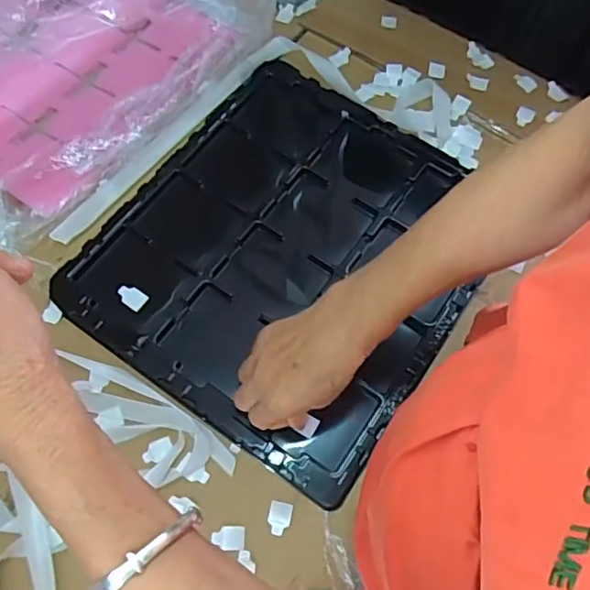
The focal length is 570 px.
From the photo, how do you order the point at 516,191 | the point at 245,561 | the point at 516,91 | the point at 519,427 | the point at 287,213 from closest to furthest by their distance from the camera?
1. the point at 519,427
2. the point at 516,191
3. the point at 245,561
4. the point at 287,213
5. the point at 516,91

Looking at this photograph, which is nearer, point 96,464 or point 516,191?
point 96,464

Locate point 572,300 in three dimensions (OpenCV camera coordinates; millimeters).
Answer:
(105, 2, 216)

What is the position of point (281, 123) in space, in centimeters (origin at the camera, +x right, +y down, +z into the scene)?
(-1.5, -19.1, 63.7)

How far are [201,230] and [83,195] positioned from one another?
12.7 centimetres

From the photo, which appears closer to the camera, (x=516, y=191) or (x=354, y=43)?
(x=516, y=191)

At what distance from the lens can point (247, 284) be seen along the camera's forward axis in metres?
0.555

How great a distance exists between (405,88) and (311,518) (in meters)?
0.478

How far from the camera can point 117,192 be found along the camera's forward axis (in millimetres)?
593

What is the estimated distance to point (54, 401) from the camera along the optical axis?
0.810 feet

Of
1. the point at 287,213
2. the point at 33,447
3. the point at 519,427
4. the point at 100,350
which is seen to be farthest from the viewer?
the point at 287,213

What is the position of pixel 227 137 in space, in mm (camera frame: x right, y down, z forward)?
(-73, -171, 621)

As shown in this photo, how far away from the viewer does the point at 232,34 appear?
0.676m

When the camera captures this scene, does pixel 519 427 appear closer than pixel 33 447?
Yes

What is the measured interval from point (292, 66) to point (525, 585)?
608 mm

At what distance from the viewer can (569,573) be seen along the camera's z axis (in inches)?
6.35

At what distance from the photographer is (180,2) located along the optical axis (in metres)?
0.704

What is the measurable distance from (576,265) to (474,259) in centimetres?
16.3

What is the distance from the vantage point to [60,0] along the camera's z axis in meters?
0.691

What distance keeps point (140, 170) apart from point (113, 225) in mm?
69

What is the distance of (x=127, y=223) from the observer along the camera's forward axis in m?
0.575

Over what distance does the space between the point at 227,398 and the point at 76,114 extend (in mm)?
365

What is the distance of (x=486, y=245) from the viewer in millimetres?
374
